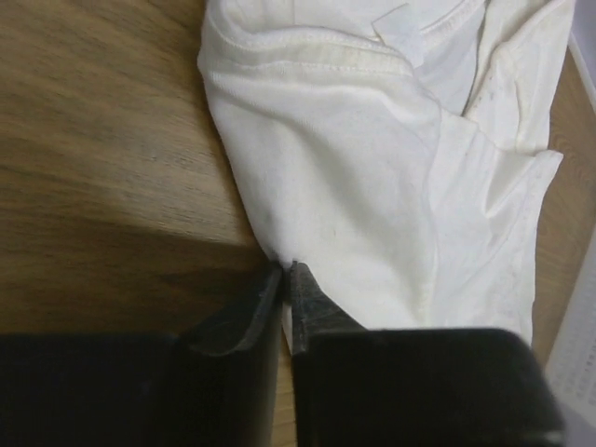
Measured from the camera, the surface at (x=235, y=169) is 12.6 cm away.
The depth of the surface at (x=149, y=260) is 11.7 cm.
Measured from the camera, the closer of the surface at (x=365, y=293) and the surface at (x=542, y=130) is the surface at (x=365, y=293).
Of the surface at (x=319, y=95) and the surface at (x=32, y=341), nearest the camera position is the surface at (x=32, y=341).
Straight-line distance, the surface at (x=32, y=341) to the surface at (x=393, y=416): 3.4 cm.
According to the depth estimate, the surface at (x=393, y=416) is 3.0 cm from the camera.
